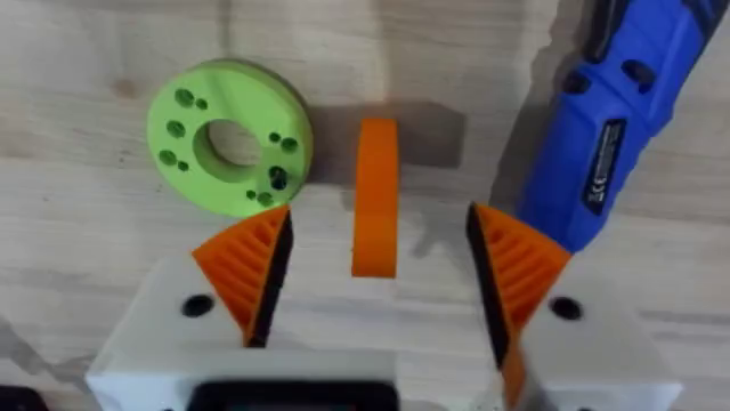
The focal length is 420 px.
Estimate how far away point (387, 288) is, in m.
0.304
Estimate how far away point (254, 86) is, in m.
0.210
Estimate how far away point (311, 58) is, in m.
0.220
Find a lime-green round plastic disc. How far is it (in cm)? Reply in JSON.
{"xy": [226, 90], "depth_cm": 21.0}
